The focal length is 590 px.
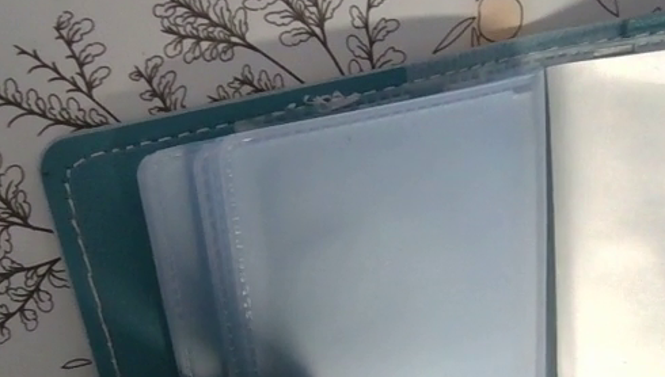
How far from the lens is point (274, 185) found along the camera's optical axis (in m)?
0.088

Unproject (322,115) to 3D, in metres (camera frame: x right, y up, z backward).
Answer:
(-0.002, 0.011, -0.093)

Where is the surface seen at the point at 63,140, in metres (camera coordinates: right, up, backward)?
(-0.040, 0.007, -0.082)

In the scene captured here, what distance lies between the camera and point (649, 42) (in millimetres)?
117

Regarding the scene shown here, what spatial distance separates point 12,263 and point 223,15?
0.162 ft

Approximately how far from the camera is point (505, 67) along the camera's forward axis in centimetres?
10.8

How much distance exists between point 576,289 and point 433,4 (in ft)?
0.195

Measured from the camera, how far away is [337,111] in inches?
3.69

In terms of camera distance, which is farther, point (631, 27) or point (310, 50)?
point (631, 27)

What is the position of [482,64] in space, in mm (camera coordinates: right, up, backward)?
(25, 21, -107)

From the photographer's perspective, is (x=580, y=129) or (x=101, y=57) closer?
(x=101, y=57)

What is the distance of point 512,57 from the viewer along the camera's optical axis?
0.358 feet

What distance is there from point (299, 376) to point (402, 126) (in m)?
0.044

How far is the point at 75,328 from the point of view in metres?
0.088

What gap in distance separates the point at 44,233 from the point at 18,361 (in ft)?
0.070

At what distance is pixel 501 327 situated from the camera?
11.1 centimetres

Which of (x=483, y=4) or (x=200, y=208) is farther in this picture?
(x=483, y=4)

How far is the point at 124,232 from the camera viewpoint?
0.086 metres

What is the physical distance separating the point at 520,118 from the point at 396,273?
0.113ft

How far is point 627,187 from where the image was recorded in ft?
0.385
